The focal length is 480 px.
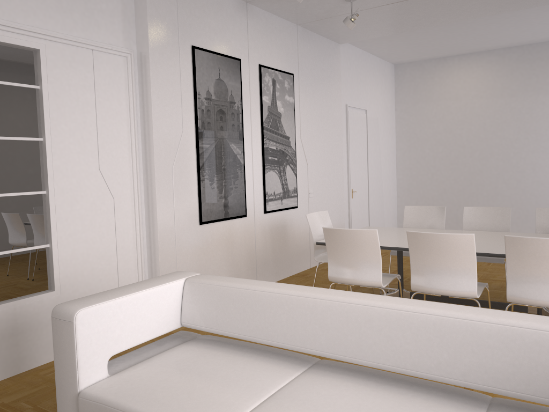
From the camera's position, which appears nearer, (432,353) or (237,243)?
(432,353)

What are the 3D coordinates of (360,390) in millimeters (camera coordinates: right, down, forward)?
(343, 774, 1895)

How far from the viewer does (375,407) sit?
1756 millimetres

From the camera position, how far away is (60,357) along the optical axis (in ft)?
6.81

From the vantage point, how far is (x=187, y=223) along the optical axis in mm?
4645

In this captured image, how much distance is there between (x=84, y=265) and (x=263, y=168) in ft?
8.13

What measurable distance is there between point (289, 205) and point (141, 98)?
2.54 m

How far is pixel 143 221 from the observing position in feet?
14.5

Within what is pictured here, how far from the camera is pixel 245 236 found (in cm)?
543

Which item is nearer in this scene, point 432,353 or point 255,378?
point 432,353

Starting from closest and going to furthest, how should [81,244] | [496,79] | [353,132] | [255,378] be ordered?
[255,378], [81,244], [353,132], [496,79]

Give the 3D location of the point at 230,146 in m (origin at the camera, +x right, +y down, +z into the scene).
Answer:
(-0.48, -0.54, 5.17)

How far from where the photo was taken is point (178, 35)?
454cm

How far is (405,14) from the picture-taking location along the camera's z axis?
6.08 m

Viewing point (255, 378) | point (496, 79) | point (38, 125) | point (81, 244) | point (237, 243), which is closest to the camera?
point (255, 378)

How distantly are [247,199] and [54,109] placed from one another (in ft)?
7.78

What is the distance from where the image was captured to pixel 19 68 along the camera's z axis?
137 inches

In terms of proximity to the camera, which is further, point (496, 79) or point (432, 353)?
point (496, 79)

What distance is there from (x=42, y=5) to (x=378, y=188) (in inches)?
273

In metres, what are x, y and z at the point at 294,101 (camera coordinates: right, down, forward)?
(0.26, -1.25, 6.29)

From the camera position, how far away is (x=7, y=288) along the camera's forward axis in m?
3.42

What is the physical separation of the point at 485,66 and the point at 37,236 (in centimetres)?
841

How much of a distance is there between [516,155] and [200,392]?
856cm
